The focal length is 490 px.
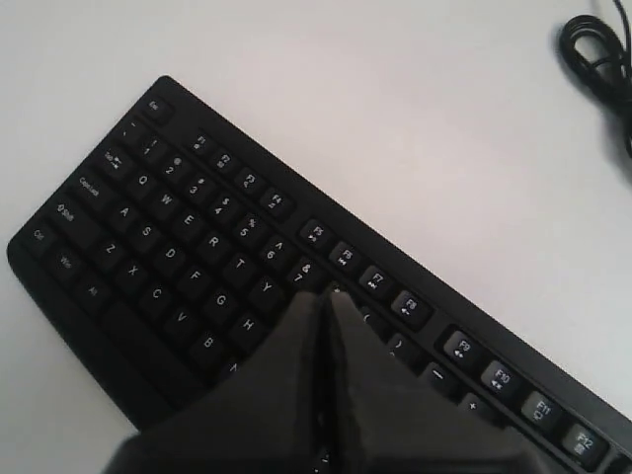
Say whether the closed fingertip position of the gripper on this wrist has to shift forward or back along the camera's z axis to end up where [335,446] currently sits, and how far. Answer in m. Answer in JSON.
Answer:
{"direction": "back", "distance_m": 0.038}

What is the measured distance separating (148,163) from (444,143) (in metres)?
0.17

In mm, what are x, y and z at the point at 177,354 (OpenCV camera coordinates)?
(-68, 67, 241)

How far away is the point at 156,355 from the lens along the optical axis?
0.798 feet

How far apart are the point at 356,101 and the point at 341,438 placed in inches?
9.36

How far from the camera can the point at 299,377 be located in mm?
77

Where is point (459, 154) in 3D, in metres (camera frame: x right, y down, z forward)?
(0.079, -0.035, 0.267)

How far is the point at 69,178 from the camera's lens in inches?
11.22

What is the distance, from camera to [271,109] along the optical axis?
0.957 ft

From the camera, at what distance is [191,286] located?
9.80 inches

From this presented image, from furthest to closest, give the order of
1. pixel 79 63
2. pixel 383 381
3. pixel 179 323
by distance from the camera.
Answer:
pixel 79 63, pixel 179 323, pixel 383 381

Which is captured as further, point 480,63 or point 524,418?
point 480,63

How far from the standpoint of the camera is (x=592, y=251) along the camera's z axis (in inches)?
9.65

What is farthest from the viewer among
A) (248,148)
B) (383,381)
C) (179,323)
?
(248,148)

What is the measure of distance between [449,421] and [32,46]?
0.37 metres

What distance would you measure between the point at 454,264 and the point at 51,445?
22.8cm

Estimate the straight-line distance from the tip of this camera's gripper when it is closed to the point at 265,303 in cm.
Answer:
12.2

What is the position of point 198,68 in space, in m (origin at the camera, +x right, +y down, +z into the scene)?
(-0.073, -0.094, 0.308)

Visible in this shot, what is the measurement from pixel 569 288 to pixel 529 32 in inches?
5.78

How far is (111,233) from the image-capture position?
267 mm

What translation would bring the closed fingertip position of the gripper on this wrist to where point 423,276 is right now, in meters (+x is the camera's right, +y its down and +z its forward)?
(0.050, -0.005, 0.112)

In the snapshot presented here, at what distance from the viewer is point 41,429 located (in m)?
0.26

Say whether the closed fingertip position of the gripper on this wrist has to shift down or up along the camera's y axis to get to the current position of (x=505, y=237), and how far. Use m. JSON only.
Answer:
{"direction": "up", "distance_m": 0.024}

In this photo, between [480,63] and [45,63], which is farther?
[45,63]

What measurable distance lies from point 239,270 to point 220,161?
6.2 cm

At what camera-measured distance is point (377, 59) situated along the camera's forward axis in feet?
0.95
